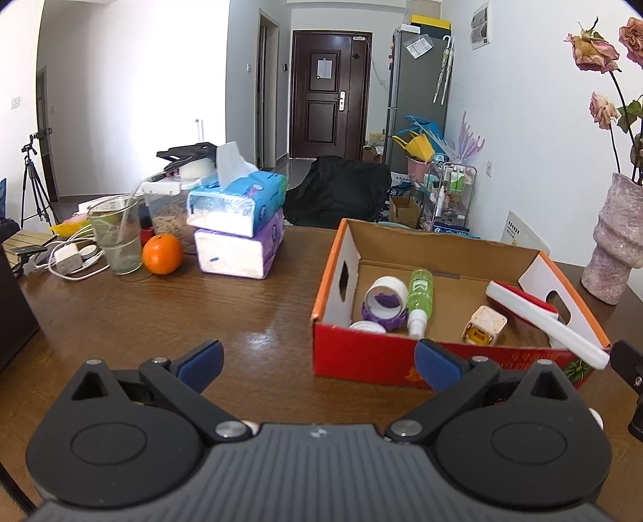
<question>How far from pixel 512,114 is pixel 272,131 (centimeters)? Return JSON.</question>
<answer>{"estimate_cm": 305.4}</answer>
<question>Which sits in front relative to the camera, pixel 233,77 or pixel 151,228? Return JSON.</question>
<answer>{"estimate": "pixel 151,228"}</answer>
<question>Give me the range from the camera to pixel 465,129. Answer in centimeters. Return JSON.</question>
<answer>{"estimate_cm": 191.3}</answer>
<question>Tell me the distance from the viewpoint to pixel 469,349. Answer in centimeters. Return JSON.</question>
<answer>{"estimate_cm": 21.9}</answer>
<question>Say how much deeper pixel 512,114 sits than pixel 233,453. Answer in centimeters. Return JSON.</question>
<answer>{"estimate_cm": 115.0}</answer>
<question>Could you check if pixel 272,131 is closer to the camera than 670 cm? Return JSON.</question>
<answer>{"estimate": true}</answer>
<question>Please give distance of pixel 465,129 from pixel 469,349. Answer in centimeters. Return JSON.</question>
<answer>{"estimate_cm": 225.2}</answer>
